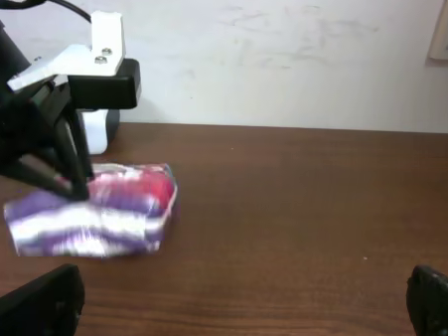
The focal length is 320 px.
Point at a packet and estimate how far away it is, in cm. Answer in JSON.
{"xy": [96, 223], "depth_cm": 28.0}
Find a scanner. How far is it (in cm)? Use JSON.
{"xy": [104, 125], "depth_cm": 49.1}
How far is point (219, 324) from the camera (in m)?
0.265
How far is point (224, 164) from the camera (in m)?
0.497
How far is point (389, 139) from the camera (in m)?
0.599
